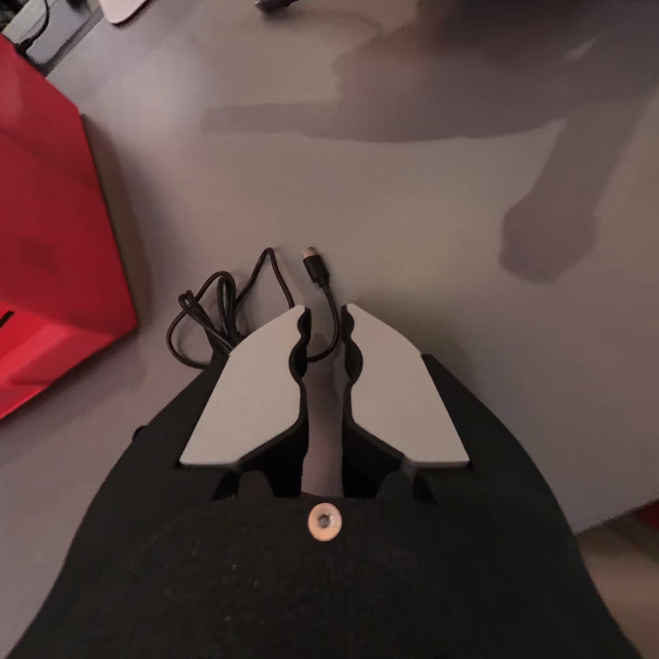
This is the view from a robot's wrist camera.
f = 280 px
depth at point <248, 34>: 0.226 metres
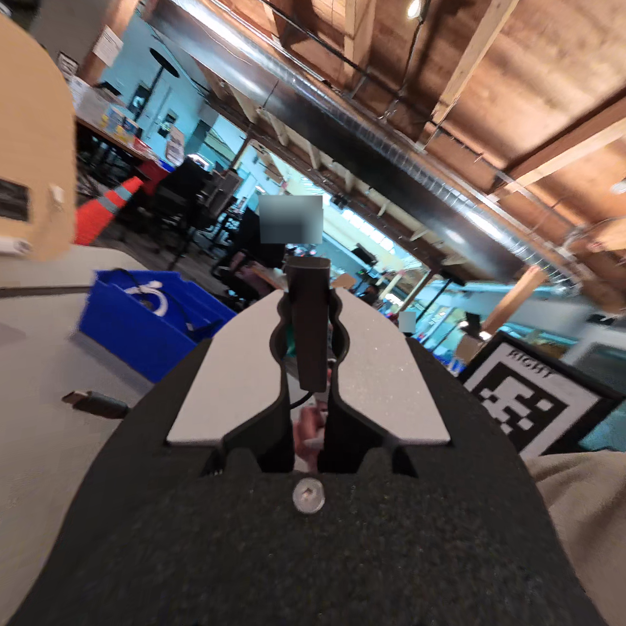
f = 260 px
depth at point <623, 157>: 2.528 metres
